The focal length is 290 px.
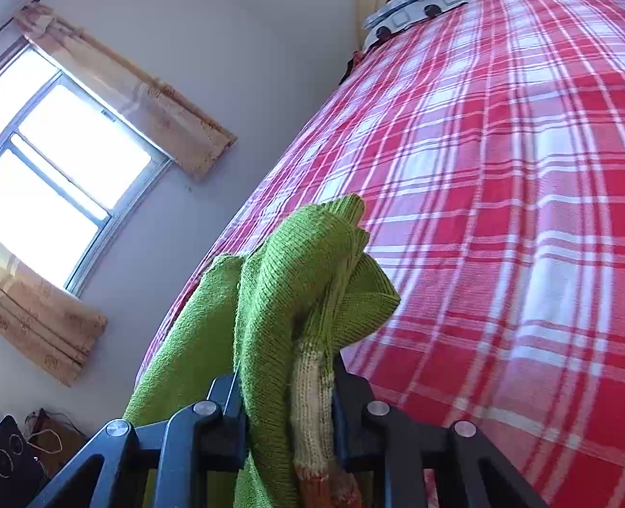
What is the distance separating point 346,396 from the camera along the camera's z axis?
0.262ft

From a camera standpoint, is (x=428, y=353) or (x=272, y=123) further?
(x=272, y=123)

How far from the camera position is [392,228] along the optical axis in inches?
10.95

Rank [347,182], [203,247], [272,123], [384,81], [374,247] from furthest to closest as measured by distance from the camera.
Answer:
[272,123]
[203,247]
[384,81]
[347,182]
[374,247]

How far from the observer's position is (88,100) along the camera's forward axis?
110.1 cm

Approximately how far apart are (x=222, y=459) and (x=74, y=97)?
1905 mm

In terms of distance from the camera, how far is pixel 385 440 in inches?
2.45

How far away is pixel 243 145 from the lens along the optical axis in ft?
5.032

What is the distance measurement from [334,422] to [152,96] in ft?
5.168

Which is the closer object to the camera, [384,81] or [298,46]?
[384,81]

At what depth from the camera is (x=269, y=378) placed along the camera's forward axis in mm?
81

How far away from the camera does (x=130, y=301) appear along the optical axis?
125.3 centimetres

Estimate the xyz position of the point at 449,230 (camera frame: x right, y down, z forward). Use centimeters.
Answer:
(11.4, -2.1, 22.5)

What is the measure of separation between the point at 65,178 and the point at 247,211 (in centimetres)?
123.9

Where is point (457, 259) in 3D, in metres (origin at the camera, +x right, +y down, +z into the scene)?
(0.109, 0.002, 0.203)

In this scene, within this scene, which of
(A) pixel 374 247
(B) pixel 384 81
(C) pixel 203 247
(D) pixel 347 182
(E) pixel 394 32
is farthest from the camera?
(C) pixel 203 247

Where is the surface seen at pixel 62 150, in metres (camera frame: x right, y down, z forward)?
(-1.311, -0.594, 1.075)

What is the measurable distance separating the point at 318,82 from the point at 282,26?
51.2cm

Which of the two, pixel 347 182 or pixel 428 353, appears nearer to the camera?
pixel 428 353

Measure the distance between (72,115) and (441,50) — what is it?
1.736 metres

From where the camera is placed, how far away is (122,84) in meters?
1.094

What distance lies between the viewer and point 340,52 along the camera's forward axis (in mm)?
1610

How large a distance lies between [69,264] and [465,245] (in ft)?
5.493
